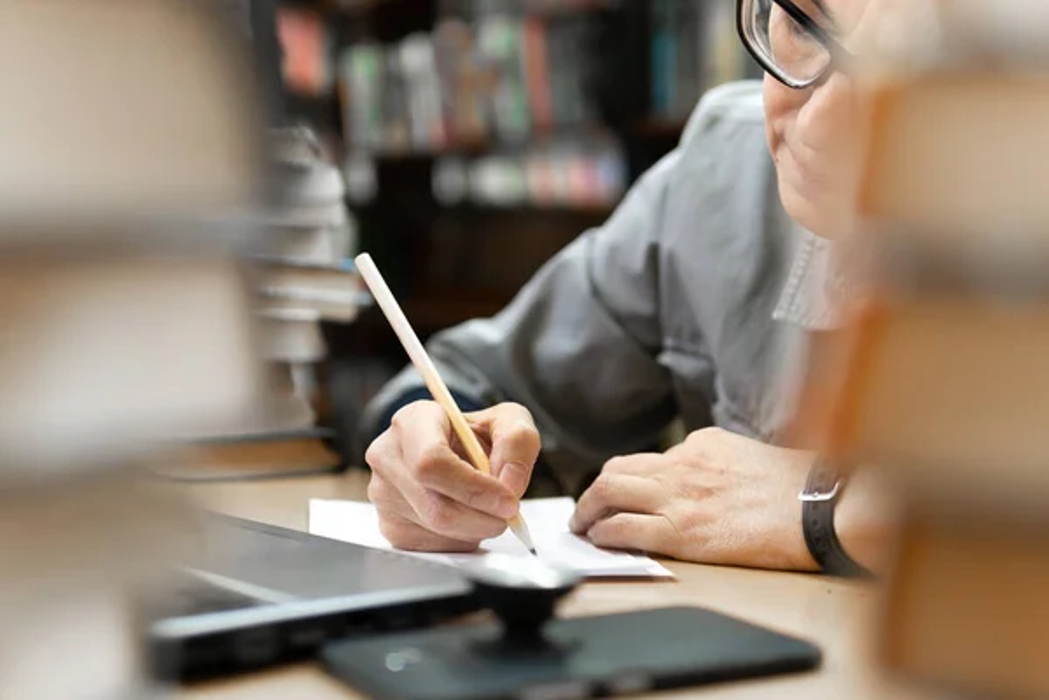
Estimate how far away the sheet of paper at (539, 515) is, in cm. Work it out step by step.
Endpoints: (308, 531), (656, 560)
Physical span ~ 24.6 cm
Span in the image = sqrt((656 - 308)**2 + (560 - 531)**2) = 349 px
Focal length ~ 1260 px
Distance from the camera = focal length * physical span / span in the image = 1260 * 24.6 / 349 = 88.8 cm
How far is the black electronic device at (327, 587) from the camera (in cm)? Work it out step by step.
Endpoints: (140, 638), (466, 580)
Physical span ~ 15.0 cm
Span in the image = sqrt((466 - 140)**2 + (638 - 580)**2) = 331 px
Distance from the camera = focal length * physical span / span in the image = 1260 * 15.0 / 331 = 57.1 cm
